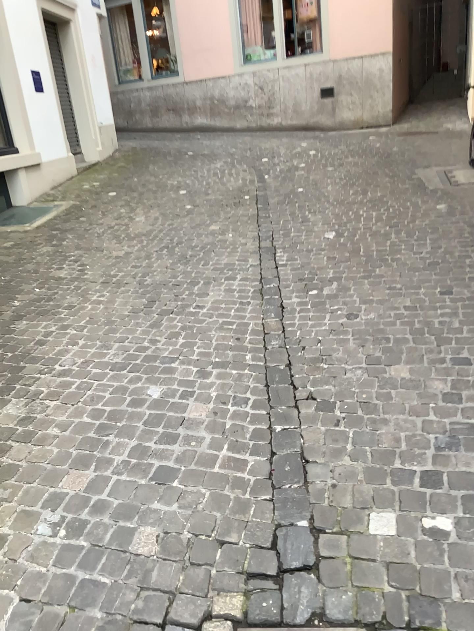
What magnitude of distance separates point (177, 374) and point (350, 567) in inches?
54.3

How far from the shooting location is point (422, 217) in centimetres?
466

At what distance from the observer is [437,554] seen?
1647mm

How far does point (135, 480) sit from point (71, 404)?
0.68 m

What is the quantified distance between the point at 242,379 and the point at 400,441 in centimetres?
87

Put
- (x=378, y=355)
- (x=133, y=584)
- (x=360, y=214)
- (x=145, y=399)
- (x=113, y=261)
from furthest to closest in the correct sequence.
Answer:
(x=360, y=214) → (x=113, y=261) → (x=378, y=355) → (x=145, y=399) → (x=133, y=584)

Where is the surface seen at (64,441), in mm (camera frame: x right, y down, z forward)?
(-766, 592, 2334)

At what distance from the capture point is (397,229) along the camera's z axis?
4480mm

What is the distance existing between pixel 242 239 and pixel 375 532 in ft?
11.0

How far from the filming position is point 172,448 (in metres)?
2.25

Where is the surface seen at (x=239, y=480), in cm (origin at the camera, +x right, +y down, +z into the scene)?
(1, 68, 206)

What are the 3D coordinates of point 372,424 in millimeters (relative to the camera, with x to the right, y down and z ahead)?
(591, 498, 2258)

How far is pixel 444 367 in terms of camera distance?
256 centimetres

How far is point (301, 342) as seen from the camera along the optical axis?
9.77 feet

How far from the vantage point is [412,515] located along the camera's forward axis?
1.80 meters

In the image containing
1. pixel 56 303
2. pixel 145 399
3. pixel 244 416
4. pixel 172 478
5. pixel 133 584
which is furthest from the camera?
pixel 56 303

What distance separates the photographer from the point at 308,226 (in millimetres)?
4867

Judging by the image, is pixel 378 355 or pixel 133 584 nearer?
pixel 133 584

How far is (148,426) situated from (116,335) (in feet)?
3.15

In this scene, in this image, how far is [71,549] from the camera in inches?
71.3

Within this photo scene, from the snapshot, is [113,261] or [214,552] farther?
[113,261]

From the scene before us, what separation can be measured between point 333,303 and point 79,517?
2053 millimetres

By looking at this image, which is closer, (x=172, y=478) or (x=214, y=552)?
(x=214, y=552)
